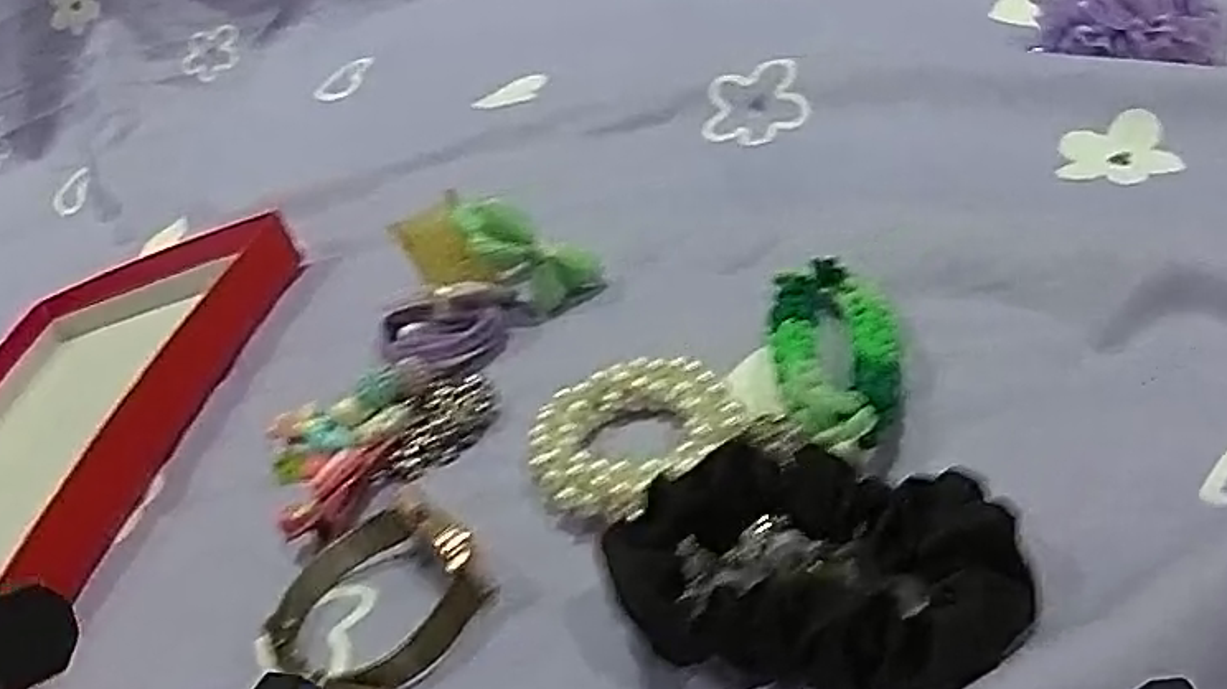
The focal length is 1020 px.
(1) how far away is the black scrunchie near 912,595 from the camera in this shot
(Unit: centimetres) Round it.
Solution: 19
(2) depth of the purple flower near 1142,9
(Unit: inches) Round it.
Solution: 13
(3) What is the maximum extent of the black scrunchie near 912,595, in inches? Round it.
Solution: 4
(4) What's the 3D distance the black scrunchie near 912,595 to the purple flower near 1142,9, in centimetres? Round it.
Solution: 26
